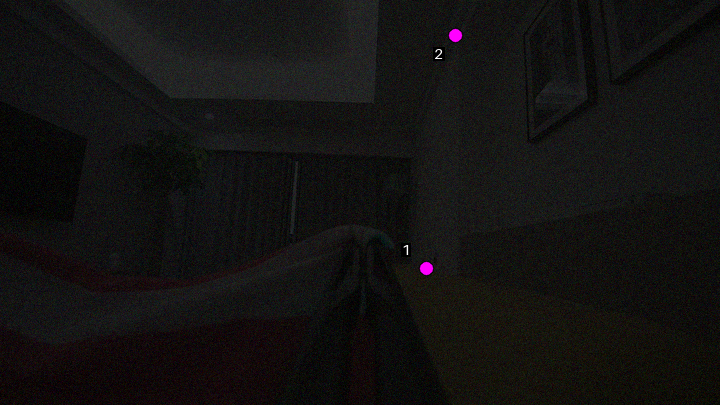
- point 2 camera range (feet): 6
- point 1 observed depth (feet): 8
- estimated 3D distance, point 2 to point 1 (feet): 6
